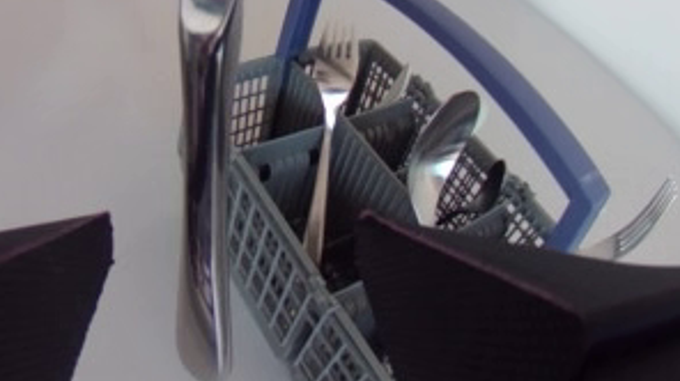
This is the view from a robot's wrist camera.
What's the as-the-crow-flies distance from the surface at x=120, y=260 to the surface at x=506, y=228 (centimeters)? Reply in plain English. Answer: The distance is about 26.2 cm.
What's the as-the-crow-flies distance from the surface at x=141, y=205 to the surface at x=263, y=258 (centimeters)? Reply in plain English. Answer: The distance is about 14.3 cm.
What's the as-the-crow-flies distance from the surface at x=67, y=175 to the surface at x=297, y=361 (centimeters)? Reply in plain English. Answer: The distance is about 23.4 cm.
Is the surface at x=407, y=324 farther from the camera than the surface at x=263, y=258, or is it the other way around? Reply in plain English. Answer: the surface at x=263, y=258
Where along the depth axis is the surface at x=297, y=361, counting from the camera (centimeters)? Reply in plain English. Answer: The depth is 29.4 cm.
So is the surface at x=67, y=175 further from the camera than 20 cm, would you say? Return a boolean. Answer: true
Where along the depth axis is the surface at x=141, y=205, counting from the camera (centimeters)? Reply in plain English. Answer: 37.8 cm.
